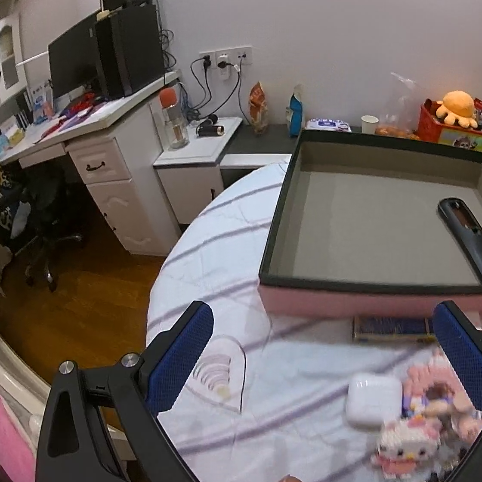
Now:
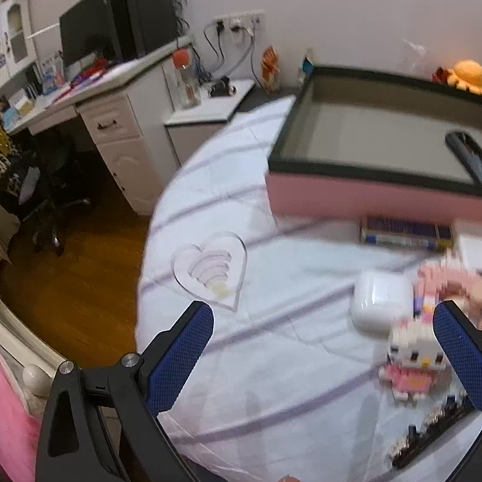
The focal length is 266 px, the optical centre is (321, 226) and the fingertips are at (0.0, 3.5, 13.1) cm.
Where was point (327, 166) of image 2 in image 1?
[318, 282]
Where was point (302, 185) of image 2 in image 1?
[295, 297]
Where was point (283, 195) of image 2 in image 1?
[276, 302]
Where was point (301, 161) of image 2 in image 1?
[292, 278]
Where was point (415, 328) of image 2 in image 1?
[402, 431]
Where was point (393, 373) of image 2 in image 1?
[382, 461]
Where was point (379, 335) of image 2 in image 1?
[371, 429]
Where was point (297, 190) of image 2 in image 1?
[289, 299]
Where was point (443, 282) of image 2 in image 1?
[429, 382]
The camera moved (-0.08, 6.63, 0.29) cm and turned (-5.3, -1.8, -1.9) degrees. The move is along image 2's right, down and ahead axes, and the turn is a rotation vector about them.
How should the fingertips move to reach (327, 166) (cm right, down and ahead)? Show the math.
In image 1: (318, 282)
Lens distortion: small
With the camera's turn undone = (318, 282) rotated by (5.3, 1.8, 1.9) degrees = (325, 257)
Shift in y = 257 - 166 = 91 px
Pixels from centre = 257 - 226 = 31 px
Depth = (focal length · move down - pixels from centre · move ahead) / shift = (266 · 6.63 - 31 · 0.29) / 91 = (1763.58 - 8.99) / 91 = 1754.59 / 91 = 19.3 cm
Right of the camera = (x - centre x) · depth / focal length = (327 - 321) · 19.3 / 266 = 0.4 cm
Down from the camera = (y - centre y) · depth / focal length = (166 - 226) · 19.3 / 266 = -4.4 cm
Offset = (right, down, depth) - fingertips = (0.4, -4.4, 19.3) - (0.0, 3.5, 13.1) = (0.4, -7.9, 6.2) cm
Would closing now pinch that exact spot? no
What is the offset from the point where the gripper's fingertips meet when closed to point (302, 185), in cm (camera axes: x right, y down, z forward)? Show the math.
In image 1: (295, 297)
Lens distortion: small
With the camera's turn undone = (295, 297) rotated by (5.3, 1.8, 1.9) degrees = (302, 270)
Shift in y = 270 - 185 = 85 px
Pixels from centre = 270 - 226 = 44 px
Depth = (focal length · move down - pixels from centre · move ahead) / shift = (266 · 6.63 - 44 · 0.29) / 85 = (1763.58 - 12.76) / 85 = 1750.82 / 85 = 20.6 cm
Right of the camera = (x - centre x) · depth / focal length = (302 - 321) · 20.6 / 266 = -1.5 cm
Down from the camera = (y - centre y) · depth / focal length = (185 - 226) · 20.6 / 266 = -3.2 cm
Offset = (right, down, depth) - fingertips = (-1.5, -3.2, 20.6) - (0.0, 3.5, 13.1) = (-1.5, -6.7, 7.5) cm
Would closing now pinch that exact spot? no
